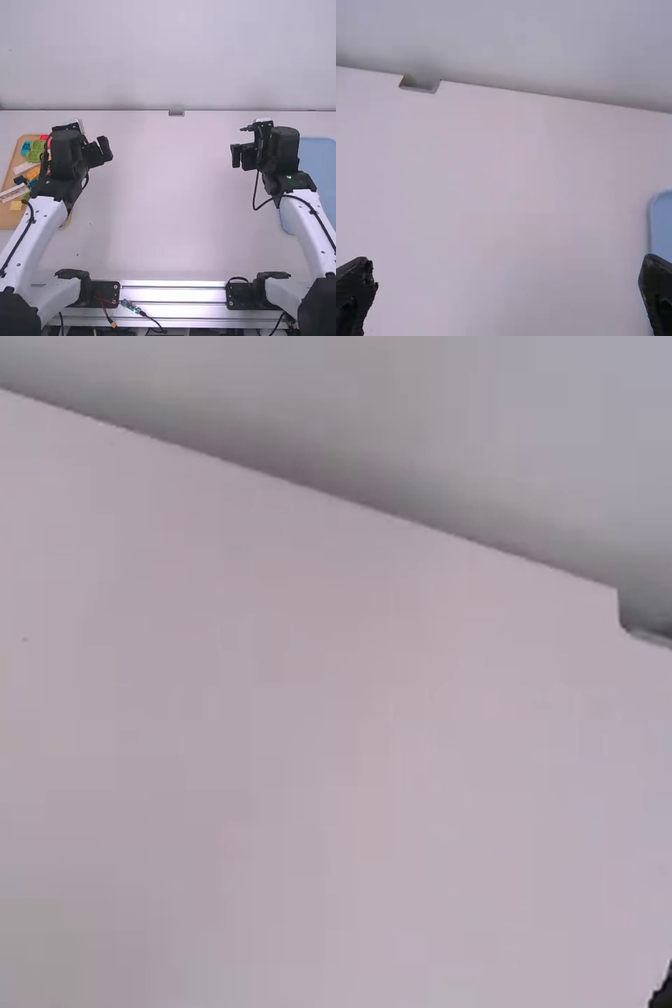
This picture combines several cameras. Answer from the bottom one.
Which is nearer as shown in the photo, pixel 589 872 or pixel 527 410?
pixel 589 872

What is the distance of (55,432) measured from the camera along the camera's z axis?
42.9cm

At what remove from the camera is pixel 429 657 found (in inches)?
17.04

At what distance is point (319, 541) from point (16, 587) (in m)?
0.157

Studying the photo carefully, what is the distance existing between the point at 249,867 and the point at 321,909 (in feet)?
0.111

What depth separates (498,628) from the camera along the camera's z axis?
0.457m

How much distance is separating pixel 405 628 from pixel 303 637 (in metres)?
0.056

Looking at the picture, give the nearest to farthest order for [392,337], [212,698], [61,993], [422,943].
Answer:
[61,993] < [422,943] < [212,698] < [392,337]

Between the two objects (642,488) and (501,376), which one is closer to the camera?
(501,376)

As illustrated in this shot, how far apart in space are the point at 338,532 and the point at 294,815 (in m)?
0.164

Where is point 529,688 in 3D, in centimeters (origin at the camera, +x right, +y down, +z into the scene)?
(9.6, 0.9, 44.2)

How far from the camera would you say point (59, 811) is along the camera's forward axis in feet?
1.086

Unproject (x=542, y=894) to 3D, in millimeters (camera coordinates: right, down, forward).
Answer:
(90, 98, 385)

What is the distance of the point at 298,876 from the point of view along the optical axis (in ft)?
1.152

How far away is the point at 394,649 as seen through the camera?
428 mm

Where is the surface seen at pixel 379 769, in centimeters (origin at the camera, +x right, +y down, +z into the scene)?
(1.9, 4.5, 39.0)

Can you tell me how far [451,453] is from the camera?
0.465 meters

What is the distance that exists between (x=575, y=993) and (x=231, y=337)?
1.123 ft

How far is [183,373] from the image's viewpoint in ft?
1.450

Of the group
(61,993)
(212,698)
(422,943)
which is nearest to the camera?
(61,993)

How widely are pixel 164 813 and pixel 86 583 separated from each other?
11.9 centimetres

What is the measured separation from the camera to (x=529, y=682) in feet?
1.460

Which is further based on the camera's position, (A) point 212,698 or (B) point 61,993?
(A) point 212,698
